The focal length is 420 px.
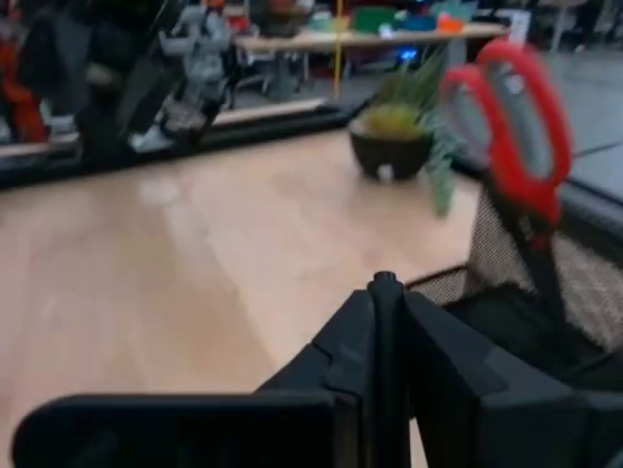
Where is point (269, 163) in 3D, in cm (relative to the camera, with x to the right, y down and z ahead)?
(-5.3, -9.0, 54.5)

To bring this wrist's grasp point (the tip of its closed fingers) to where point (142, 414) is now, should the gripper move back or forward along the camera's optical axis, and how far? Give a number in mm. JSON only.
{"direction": "back", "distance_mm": 71}

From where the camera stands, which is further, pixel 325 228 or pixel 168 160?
pixel 168 160

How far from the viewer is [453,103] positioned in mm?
232

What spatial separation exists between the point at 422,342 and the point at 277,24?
276.2 centimetres

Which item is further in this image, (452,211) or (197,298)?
(452,211)

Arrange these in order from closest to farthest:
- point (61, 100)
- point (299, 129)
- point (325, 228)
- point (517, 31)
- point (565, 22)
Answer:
point (61, 100) < point (325, 228) < point (299, 129) < point (517, 31) < point (565, 22)

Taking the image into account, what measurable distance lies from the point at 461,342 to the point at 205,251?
1.069 feet

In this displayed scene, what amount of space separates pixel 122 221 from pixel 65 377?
194 mm

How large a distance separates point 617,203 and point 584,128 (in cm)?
345.9

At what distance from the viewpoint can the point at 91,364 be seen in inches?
10.74

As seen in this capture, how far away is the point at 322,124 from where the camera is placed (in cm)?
64.1

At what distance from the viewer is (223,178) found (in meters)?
0.509

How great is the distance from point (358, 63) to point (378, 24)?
2.398 metres

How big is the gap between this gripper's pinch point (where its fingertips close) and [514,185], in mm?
147

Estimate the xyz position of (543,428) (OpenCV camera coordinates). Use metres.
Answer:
(0.024, 0.020, 0.041)

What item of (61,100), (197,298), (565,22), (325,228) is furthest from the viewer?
(565,22)

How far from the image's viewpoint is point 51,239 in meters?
0.403

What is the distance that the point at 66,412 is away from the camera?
37 millimetres

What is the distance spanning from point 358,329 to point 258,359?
0.664ft

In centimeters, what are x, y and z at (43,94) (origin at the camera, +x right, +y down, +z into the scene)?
(-17.9, -9.4, 29.6)

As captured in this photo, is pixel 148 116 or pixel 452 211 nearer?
pixel 148 116

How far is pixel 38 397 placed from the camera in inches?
9.99

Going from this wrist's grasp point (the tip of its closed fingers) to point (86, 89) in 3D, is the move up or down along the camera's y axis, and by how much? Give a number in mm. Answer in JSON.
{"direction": "up", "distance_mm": 110}

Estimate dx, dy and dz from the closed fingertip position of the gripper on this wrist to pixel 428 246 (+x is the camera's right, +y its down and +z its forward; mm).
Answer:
(86, -8, 261)

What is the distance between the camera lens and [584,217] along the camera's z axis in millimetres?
202

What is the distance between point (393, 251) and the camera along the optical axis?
36.5 centimetres
